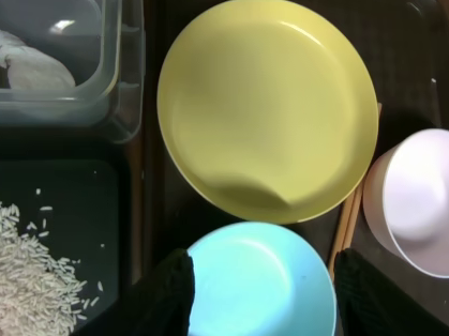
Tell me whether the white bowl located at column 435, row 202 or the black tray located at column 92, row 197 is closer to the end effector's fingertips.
the black tray
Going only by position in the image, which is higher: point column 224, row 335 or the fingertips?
the fingertips
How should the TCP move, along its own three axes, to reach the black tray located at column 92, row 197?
4.6 in left, 2.6 in down, 5.1 in forward
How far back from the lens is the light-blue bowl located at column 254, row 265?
10.5 in
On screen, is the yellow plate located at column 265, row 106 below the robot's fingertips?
nope
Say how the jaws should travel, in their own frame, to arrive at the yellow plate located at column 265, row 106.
0.1 in right, 1.1 in down, 8.1 in forward
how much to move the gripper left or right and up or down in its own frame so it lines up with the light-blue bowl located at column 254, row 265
0.2 in left, 5.1 in down
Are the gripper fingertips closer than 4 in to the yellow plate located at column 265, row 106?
nope
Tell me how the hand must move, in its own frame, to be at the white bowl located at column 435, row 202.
6.4 in right, 4.8 in down, 7.8 in forward
